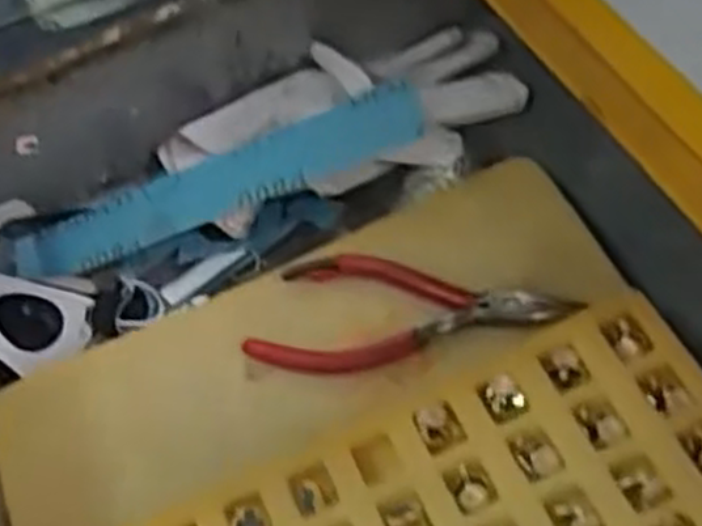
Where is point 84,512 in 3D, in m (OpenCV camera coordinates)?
(-0.103, 0.096, 0.399)

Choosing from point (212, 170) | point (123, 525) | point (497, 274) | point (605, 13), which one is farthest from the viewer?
point (212, 170)

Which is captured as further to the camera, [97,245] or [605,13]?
[97,245]

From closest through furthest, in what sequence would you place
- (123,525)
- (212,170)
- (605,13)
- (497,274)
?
1. (605,13)
2. (123,525)
3. (497,274)
4. (212,170)

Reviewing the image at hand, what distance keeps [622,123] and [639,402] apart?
98mm

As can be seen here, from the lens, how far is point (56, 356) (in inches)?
18.18

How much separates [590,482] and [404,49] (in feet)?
0.86

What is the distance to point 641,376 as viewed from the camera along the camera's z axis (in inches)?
14.87

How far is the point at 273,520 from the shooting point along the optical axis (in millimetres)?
375

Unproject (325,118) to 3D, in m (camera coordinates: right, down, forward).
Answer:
(-0.011, -0.064, 0.465)

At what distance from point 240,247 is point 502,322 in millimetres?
138

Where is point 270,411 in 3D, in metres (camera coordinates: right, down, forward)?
(-0.032, 0.059, 0.416)

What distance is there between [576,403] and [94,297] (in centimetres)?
23.1

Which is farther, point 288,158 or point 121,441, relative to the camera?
point 288,158

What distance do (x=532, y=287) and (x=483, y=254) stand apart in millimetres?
29

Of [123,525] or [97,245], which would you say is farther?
[97,245]

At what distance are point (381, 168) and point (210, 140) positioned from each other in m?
0.09

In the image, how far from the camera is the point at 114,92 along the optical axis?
1.610 feet

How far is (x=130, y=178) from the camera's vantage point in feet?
1.74

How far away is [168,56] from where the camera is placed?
1.591 feet

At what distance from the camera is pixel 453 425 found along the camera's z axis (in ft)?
1.25

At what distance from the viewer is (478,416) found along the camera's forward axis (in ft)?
1.25

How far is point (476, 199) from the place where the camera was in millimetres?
461
